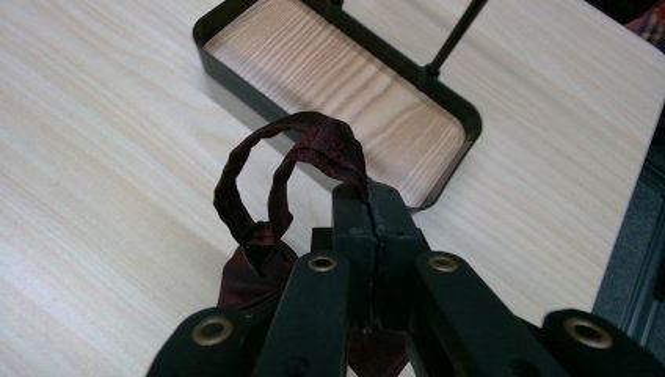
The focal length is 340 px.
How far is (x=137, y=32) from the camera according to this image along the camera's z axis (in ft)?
0.833

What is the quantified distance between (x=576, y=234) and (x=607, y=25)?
0.776 feet

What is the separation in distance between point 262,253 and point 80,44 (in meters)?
0.217

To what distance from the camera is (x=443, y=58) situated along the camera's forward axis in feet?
0.765

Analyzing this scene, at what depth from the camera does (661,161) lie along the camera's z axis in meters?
1.110

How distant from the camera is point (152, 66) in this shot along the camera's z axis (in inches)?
9.73

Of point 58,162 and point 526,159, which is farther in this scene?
point 526,159

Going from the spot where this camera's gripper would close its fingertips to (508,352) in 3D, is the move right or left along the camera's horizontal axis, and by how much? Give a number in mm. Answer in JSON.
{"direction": "right", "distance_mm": 17}

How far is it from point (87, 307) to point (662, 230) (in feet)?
4.653

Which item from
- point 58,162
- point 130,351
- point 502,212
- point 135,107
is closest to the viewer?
point 130,351

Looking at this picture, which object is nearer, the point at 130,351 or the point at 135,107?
the point at 130,351

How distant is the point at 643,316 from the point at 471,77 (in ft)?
3.523

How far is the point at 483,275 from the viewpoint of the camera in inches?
9.43

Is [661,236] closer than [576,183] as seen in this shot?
No

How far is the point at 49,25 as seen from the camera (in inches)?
9.57

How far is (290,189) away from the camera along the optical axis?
23.5 cm

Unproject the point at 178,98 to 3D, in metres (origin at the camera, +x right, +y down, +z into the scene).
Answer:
(-0.110, -0.064, 0.242)

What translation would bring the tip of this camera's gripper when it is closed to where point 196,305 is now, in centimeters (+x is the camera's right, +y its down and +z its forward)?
(-8.9, 6.3, 9.0)

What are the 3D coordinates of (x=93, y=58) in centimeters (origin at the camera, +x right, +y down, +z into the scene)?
(-17.0, -9.2, 24.1)

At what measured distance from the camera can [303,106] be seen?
247 mm

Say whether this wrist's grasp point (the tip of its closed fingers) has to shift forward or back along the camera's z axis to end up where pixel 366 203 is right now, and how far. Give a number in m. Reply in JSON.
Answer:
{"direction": "back", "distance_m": 0.017}

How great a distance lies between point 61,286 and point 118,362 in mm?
54

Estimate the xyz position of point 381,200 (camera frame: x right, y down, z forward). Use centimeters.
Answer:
(1.4, 0.3, 9.6)

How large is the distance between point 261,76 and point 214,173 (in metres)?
0.079

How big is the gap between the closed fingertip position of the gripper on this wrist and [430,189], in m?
0.146

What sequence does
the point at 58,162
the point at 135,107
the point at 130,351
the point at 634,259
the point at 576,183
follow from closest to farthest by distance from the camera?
the point at 130,351
the point at 58,162
the point at 135,107
the point at 576,183
the point at 634,259

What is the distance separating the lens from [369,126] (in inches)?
9.90
